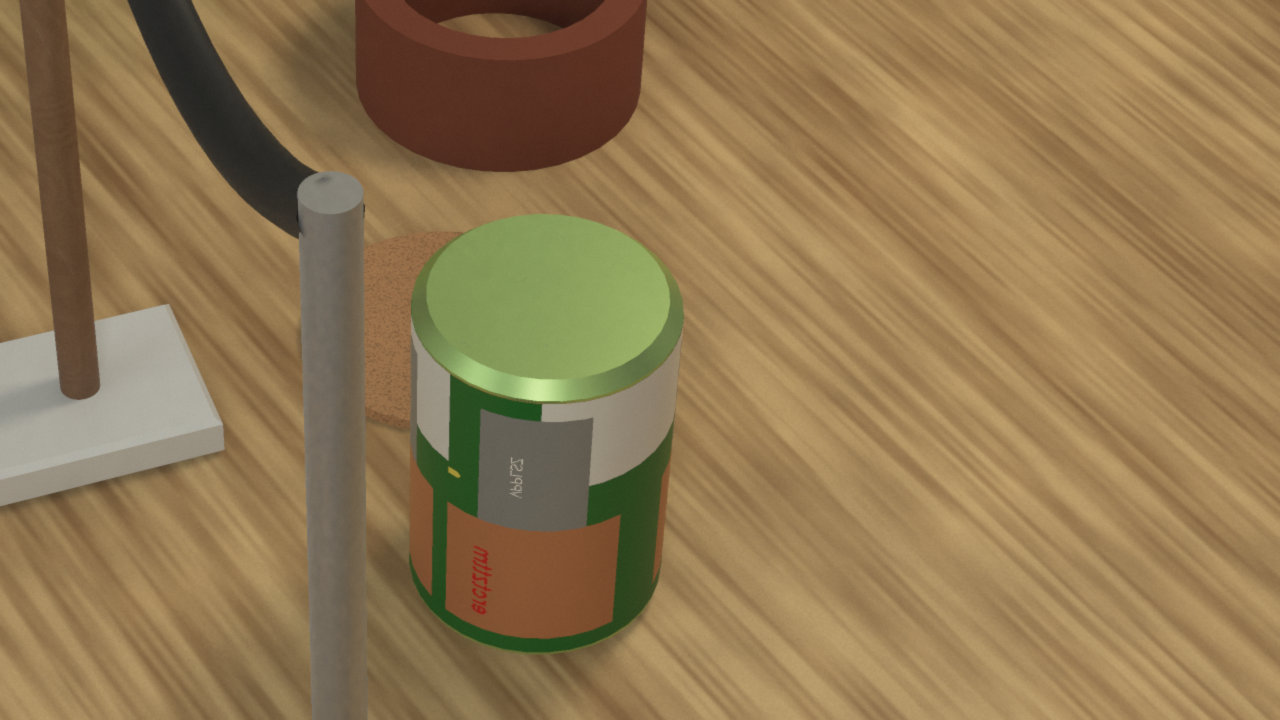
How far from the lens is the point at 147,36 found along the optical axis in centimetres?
65.6

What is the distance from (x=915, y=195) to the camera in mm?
1023

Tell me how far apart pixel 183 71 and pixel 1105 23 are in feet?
1.748

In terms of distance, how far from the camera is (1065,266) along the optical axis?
39.43 inches

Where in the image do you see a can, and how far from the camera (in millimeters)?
(541, 431), 799 millimeters

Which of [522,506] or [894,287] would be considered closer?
[522,506]

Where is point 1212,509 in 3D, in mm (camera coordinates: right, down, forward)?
(175, 46, 925)

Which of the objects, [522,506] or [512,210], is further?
[512,210]

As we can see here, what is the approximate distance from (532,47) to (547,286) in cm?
19.4

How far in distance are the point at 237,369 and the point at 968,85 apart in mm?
290

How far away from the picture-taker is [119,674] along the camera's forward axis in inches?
33.58

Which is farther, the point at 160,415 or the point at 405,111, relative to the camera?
the point at 405,111

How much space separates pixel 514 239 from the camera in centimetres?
83.0

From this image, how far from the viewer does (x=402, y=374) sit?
941 mm

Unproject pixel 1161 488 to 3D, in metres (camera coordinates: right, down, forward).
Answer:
(0.161, 0.040, 0.930)

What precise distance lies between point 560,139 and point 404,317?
9.6 cm

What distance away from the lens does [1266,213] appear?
3.370ft

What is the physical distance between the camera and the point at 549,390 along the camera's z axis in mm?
791
